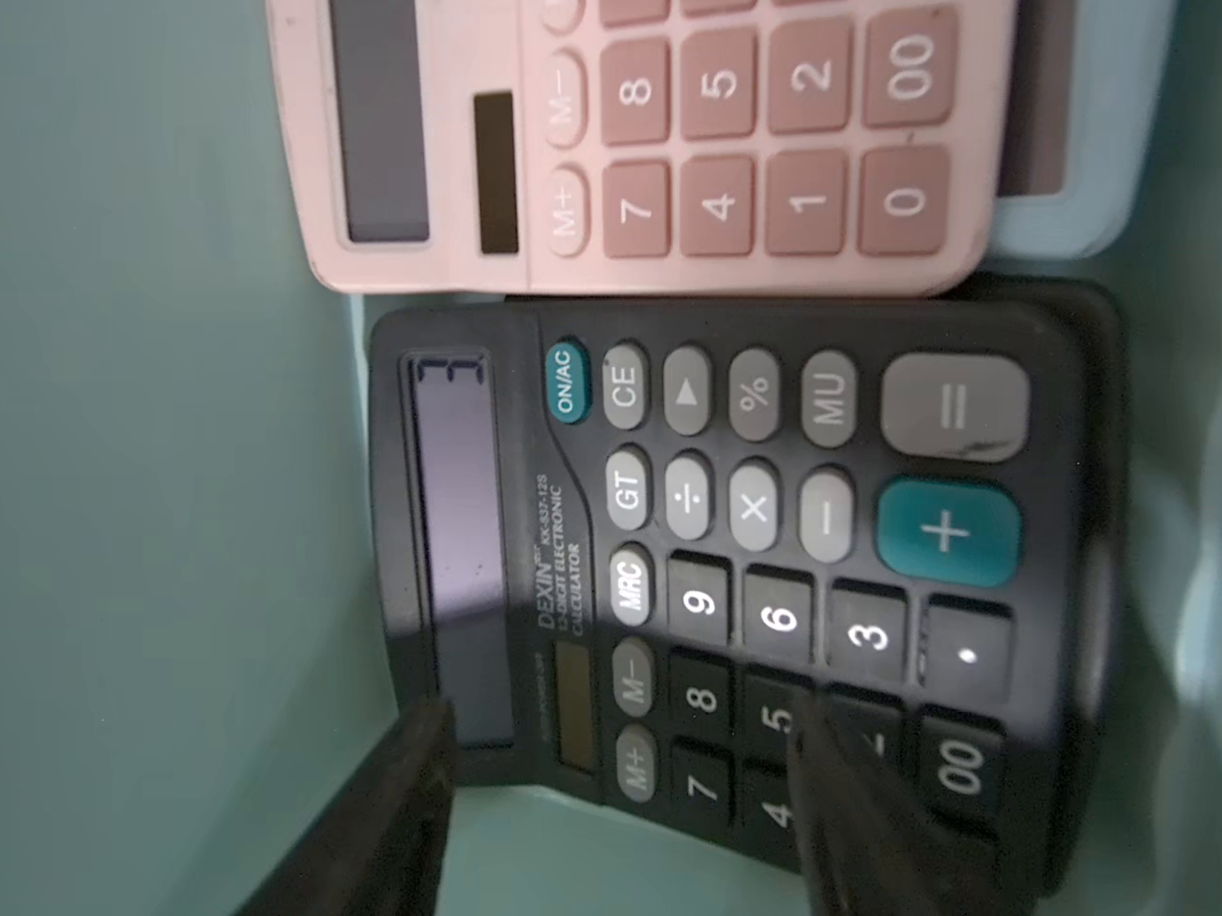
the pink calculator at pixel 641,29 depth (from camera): 119 millimetres
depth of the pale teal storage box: 109 millimetres
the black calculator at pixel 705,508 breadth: 156 millimetres
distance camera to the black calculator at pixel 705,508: 133 millimetres
